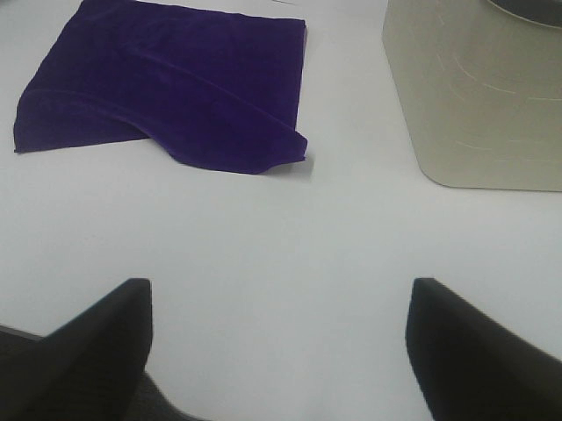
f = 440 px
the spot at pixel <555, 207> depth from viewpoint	45 cm
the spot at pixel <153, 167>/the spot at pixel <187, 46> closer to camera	the spot at pixel <153, 167>
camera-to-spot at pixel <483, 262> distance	40 cm
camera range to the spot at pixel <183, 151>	45 cm
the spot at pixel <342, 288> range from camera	37 cm
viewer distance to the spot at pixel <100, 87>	51 cm
